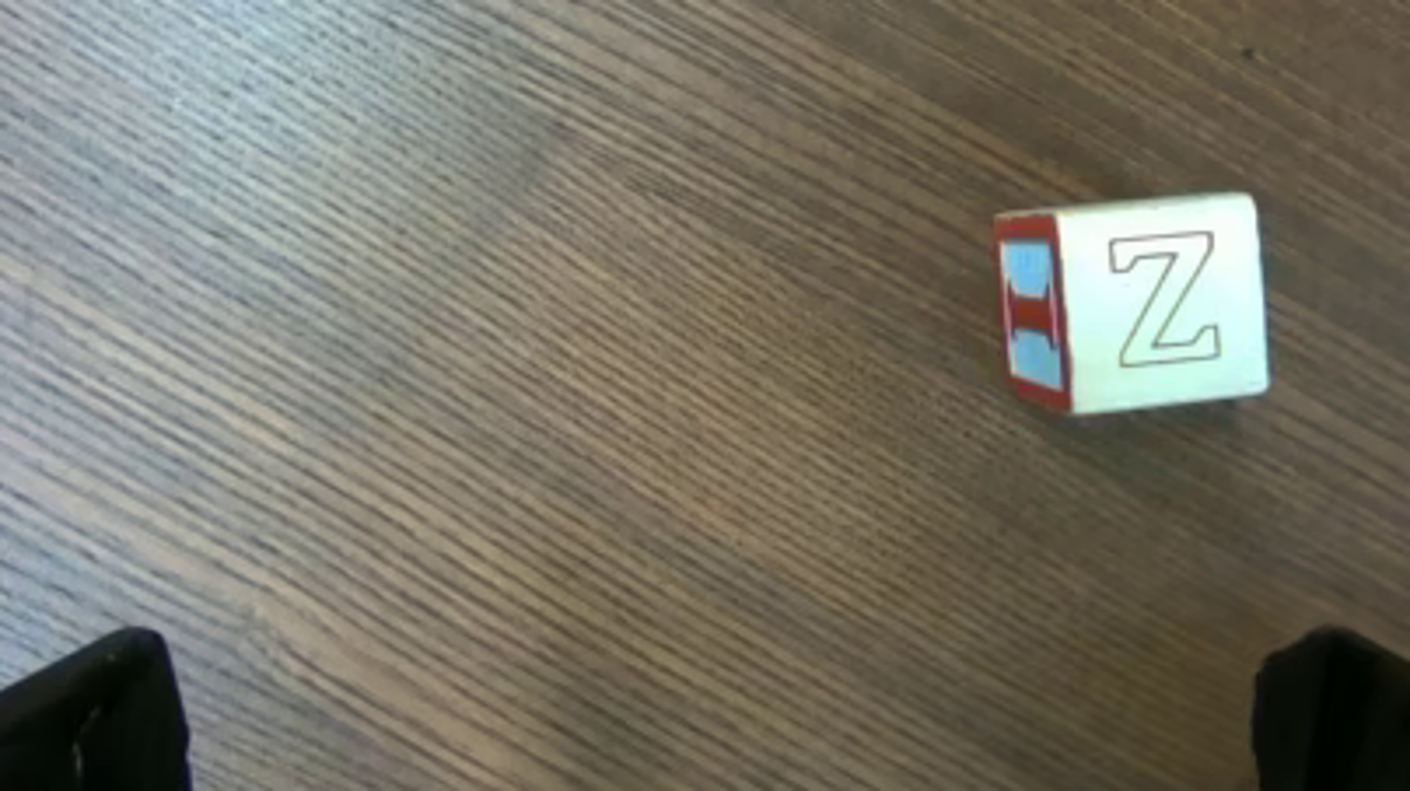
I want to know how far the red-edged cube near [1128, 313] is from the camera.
Approx. 16.3 centimeters.
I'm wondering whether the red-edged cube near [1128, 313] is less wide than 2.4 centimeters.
No.
